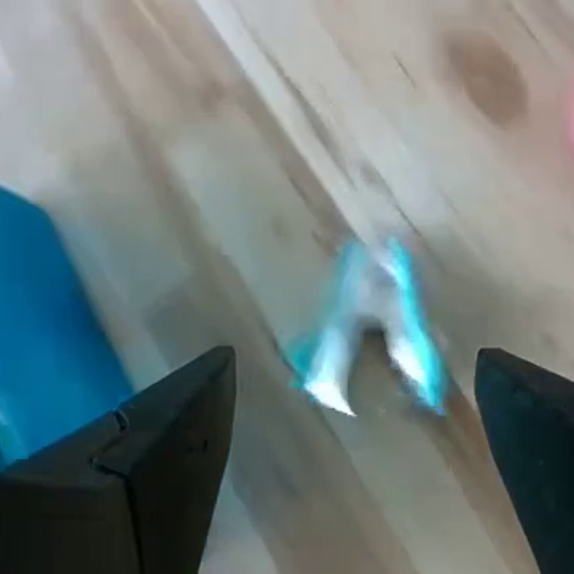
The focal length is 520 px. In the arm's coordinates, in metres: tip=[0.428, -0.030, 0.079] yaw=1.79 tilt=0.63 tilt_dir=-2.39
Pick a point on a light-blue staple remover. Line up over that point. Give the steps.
Light-blue staple remover: at (410, 330)
Spot straight below the gripper: (402, 382)
Error right in the image ≈ 0.003 m
Error up in the image ≈ 0.016 m
Image right, in the arm's axes = (cos(yaw), sin(yaw)) = (cos(1.79), sin(1.79)) = (-0.217, 0.976)
Image up, in the arm's axes = (-sin(yaw), cos(yaw)) = (-0.976, -0.217)
Move = error right × image right + error up × image up = 0.003 × (-0.217, 0.976) + 0.016 × (-0.976, -0.217) = (-0.016, -0.001) m
New position = tip + move = (0.428, -0.030) + (-0.016, -0.001) = (0.412, -0.031) m
Length of the move = √((-0.016)² + (-0.001)²) = 0.016 m
Lined up before moving (within 0.02 m)? 0.016 < 0.02, so yes
